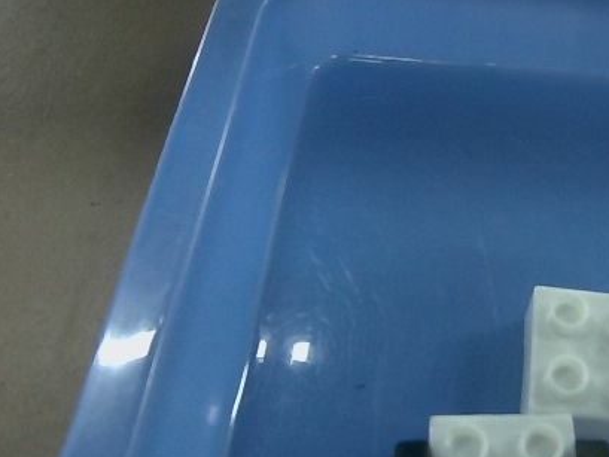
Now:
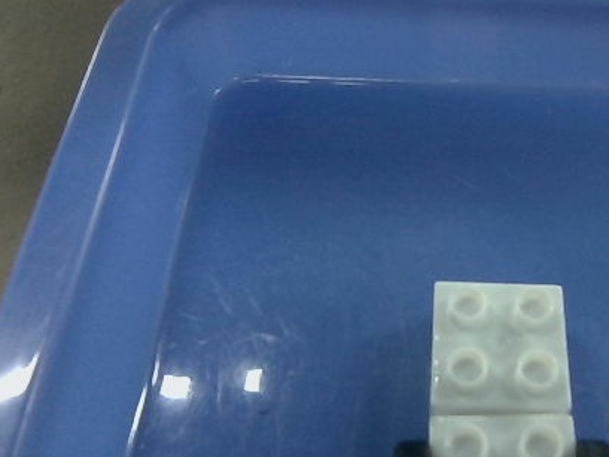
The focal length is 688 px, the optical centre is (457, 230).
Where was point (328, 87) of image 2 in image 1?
[421, 69]
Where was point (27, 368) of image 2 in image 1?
[150, 332]
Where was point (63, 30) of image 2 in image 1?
[164, 1]
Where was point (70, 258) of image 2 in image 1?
[188, 227]
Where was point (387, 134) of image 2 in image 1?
[480, 120]
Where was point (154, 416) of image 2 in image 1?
[257, 383]
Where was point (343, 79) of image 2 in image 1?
[436, 62]
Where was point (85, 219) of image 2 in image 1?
[201, 190]
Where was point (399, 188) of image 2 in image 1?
[492, 174]
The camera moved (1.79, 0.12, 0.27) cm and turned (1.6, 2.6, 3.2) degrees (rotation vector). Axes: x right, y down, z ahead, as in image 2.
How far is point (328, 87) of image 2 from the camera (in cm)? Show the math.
In image 1: (421, 69)
Lens distortion: small
With the camera's turn undone = (421, 69) rotated by (-1.6, -2.6, -3.2) degrees = (382, 92)
Disparity in x = 382 - 328 = 54 px
Pixels from centre = 382 - 457 = -75 px
Depth = (focal length · move right - pixels from centre · move ahead) / disparity = (688 · 1.79 - (-75) · 0.27) / 54 = (1231.52 - (-20.25)) / 54 = 1251.77 / 54 = 23.2 cm
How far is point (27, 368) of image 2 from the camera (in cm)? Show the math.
In image 1: (150, 332)
Lens distortion: small
With the camera's turn undone = (150, 332) rotated by (-1.6, -2.6, -3.2) degrees = (117, 372)
Disparity in x = 117 - 27 = 90 px
Pixels from centre = 117 - 457 = -340 px
Depth = (focal length · move right - pixels from centre · move ahead) / disparity = (688 · 1.79 - (-340) · 0.27) / 90 = (1231.52 - (-91.8)) / 90 = 1323.32 / 90 = 14.7 cm
